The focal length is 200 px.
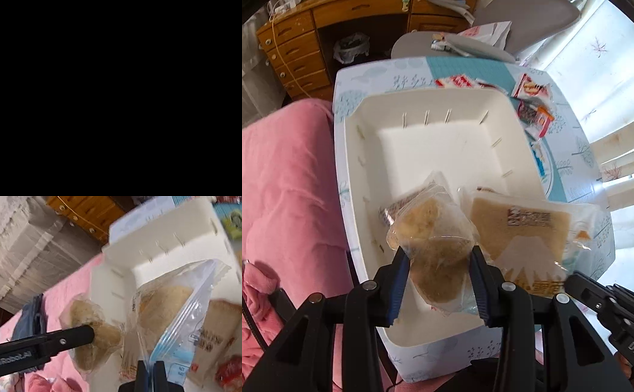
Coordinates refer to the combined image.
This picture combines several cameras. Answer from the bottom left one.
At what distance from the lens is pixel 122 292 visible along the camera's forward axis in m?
0.430

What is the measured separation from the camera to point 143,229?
1.137 feet

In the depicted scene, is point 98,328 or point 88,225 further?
point 88,225

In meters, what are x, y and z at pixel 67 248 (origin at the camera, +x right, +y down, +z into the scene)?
(-0.405, -0.344, 1.450)

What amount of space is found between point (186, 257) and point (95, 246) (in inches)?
52.51

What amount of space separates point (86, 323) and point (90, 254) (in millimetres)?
1421

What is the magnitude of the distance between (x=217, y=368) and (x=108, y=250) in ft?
0.944

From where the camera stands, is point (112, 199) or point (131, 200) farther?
point (131, 200)

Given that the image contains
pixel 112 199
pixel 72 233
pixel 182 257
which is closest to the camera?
pixel 182 257

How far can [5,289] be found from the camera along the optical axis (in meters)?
1.856

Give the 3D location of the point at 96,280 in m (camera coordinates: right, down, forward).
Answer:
(-0.048, -0.026, 0.388)

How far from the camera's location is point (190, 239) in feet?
1.164

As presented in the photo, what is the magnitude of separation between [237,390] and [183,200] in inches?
16.29

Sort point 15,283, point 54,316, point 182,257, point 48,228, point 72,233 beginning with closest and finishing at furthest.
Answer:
point 182,257 < point 54,316 < point 48,228 < point 72,233 < point 15,283

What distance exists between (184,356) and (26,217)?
144.2cm

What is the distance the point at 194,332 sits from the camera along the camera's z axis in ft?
0.421

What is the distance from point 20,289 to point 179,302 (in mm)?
2001

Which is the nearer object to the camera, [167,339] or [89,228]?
[167,339]

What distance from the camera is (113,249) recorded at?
0.389m

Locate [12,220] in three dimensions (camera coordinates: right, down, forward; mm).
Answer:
(-822, -559, 1296)

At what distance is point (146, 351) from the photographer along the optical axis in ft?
0.424

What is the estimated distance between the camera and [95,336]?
0.204 meters

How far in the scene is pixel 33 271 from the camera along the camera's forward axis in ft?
5.385
